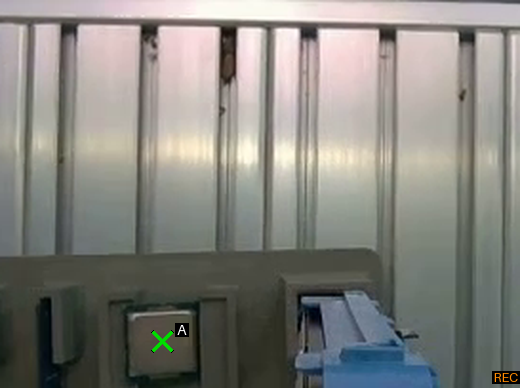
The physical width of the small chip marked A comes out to 3.3 centimeters.
